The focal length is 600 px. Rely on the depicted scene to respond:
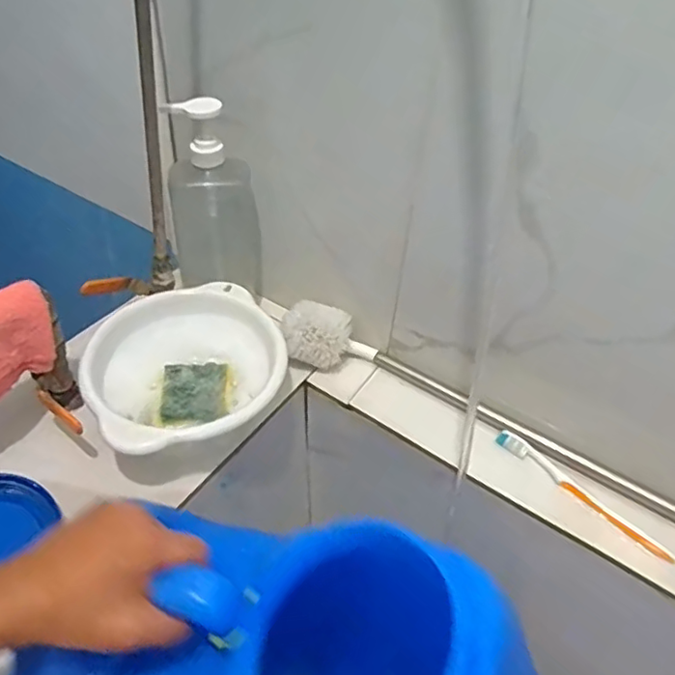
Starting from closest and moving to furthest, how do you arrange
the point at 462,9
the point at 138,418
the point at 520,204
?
1. the point at 462,9
2. the point at 520,204
3. the point at 138,418

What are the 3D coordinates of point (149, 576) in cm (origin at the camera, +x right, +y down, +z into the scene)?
(-10.7, 13.3, 34.3)

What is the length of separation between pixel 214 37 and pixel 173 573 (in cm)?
51.0

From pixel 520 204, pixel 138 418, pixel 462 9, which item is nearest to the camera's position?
pixel 462 9

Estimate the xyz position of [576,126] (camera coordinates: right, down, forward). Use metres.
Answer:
(0.183, -0.164, 0.466)

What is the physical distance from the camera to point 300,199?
0.68m

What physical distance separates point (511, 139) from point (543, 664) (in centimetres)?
59.0

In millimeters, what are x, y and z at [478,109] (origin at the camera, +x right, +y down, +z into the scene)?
(115, -188, 488)

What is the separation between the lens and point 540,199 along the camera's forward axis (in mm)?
506

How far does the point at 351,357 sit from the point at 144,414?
25.0 centimetres

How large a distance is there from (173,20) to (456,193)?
0.37m

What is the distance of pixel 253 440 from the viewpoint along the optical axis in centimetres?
65.3

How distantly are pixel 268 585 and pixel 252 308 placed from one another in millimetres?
358

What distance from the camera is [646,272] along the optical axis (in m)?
0.49

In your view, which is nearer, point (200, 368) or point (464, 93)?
point (464, 93)

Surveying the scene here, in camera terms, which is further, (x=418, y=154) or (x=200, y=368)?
(x=200, y=368)

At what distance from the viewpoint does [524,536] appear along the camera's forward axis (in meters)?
0.73

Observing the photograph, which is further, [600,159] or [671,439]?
[671,439]

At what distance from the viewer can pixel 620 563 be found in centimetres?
58.8

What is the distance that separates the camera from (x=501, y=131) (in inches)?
19.25

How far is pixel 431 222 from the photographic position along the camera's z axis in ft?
1.90

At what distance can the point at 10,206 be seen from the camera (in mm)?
1388

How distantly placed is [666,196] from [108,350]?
1.724 feet
